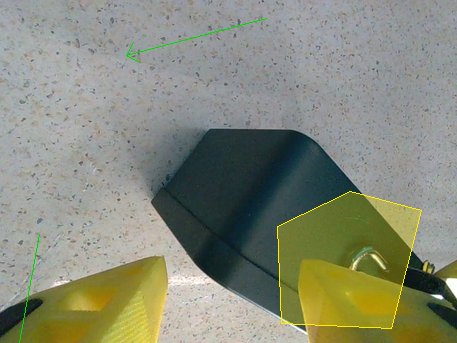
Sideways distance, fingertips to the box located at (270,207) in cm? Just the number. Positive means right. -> +1.7
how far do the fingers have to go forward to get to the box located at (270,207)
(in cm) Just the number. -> 3.7
